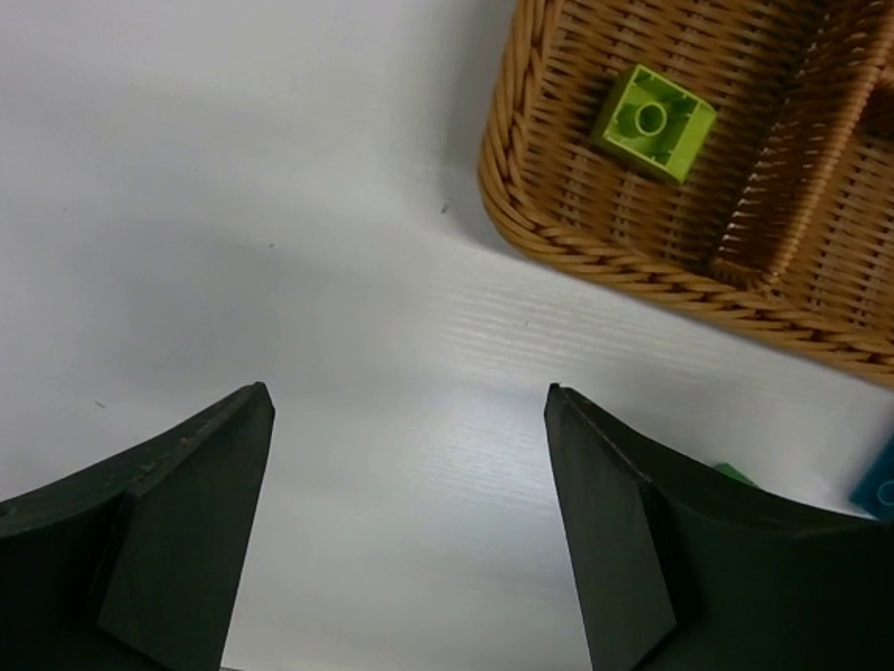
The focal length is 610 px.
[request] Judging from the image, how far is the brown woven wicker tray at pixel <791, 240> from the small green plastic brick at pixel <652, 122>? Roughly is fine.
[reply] 3 inches
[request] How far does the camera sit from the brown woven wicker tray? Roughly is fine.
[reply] 9 inches
